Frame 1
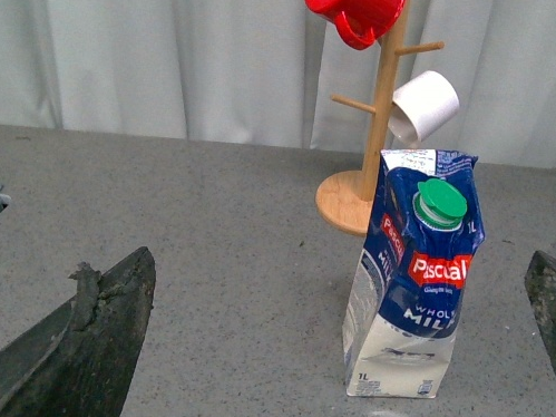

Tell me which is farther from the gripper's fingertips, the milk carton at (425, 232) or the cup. The cup
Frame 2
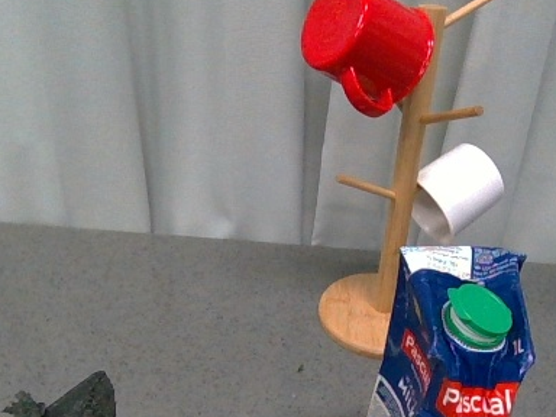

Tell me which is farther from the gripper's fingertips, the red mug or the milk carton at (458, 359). The red mug
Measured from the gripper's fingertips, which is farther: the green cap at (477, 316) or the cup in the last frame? The cup
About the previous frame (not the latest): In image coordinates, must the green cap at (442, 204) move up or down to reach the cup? Up
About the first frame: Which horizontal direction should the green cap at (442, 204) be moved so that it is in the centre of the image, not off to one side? Left
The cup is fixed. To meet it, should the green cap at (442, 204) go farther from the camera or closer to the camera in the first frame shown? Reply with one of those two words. Farther
